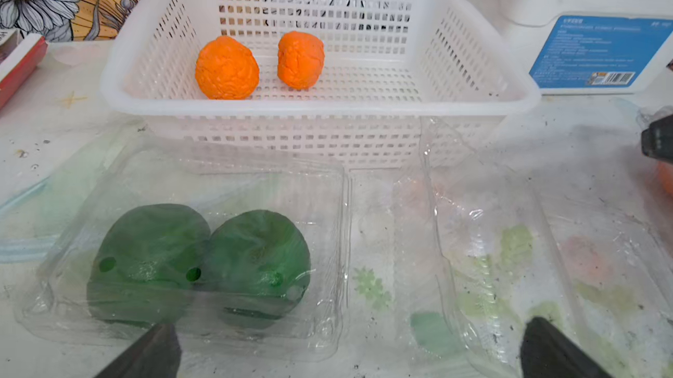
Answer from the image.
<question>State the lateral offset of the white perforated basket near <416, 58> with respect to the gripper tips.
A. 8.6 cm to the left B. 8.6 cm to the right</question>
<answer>B</answer>
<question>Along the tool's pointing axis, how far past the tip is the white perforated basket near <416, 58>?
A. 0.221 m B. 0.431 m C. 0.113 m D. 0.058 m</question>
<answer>B</answer>
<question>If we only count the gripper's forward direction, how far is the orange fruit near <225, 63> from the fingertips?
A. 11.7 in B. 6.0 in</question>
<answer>A</answer>
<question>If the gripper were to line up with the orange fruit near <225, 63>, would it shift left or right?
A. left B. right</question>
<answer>A</answer>
